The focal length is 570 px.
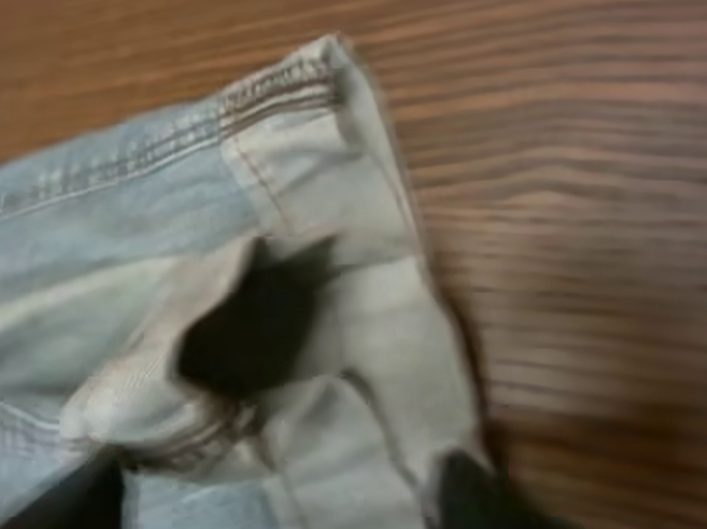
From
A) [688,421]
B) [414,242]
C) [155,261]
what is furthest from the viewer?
[155,261]

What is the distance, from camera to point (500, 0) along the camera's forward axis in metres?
0.137

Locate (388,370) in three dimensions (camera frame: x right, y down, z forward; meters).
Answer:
(0.008, 0.025, 0.138)

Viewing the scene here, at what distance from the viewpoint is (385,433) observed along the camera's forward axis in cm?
13.7

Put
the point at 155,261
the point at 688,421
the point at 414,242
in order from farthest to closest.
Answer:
the point at 155,261
the point at 414,242
the point at 688,421

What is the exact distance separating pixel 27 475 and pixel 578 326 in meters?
0.168

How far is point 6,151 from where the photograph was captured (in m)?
0.197

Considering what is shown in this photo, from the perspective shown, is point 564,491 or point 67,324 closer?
point 564,491

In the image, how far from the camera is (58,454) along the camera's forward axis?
166 mm

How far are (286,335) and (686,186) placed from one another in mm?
93

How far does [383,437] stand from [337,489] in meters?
0.018

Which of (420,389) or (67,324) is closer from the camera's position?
(420,389)

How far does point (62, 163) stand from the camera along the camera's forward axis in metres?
0.182

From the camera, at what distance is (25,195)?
18.7cm

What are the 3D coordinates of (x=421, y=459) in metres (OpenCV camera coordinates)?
(0.015, 0.045, 0.133)

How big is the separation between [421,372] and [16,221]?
0.149 metres

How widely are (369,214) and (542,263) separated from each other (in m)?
0.041

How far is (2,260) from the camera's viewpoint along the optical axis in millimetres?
188

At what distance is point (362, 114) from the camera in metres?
0.144

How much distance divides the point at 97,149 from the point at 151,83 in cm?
2.8

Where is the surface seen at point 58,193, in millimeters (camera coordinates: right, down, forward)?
(-99, -24, 181)

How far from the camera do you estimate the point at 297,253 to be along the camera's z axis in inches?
5.81
